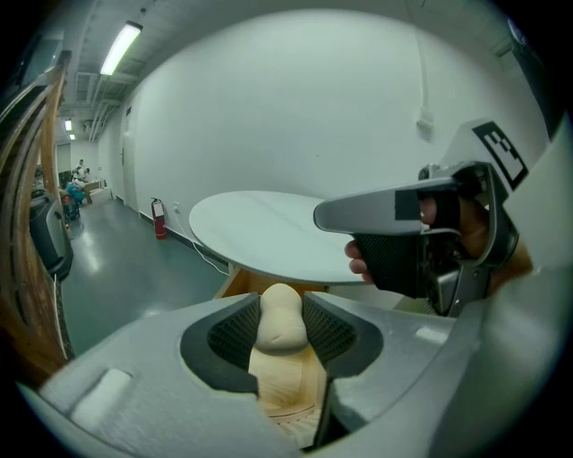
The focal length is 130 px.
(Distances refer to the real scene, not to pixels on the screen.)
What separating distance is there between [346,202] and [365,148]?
70.0 cm

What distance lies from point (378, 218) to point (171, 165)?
61.61 inches

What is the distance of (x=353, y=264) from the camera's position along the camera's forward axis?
12.2 centimetres

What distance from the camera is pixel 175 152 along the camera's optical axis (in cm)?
92.0

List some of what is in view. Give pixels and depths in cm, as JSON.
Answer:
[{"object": "sponge", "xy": [278, 329], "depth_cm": 8.4}]

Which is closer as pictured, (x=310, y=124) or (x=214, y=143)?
(x=310, y=124)

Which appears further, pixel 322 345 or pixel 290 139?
pixel 290 139

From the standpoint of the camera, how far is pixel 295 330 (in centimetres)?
8.5

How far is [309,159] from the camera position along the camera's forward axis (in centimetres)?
66.8

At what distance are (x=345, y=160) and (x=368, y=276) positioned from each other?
672 millimetres

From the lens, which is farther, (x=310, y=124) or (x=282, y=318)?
(x=310, y=124)

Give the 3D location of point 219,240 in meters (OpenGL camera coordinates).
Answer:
(-0.100, -0.019, -0.194)

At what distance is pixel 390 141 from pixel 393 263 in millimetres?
757

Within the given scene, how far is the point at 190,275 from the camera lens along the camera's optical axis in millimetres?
981

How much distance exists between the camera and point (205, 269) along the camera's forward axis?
1.066 m

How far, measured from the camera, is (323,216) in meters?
0.112

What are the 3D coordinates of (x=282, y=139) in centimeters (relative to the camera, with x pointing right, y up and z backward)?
(-1.5, 49.3, -66.7)

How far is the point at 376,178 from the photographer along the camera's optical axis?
1.950 feet
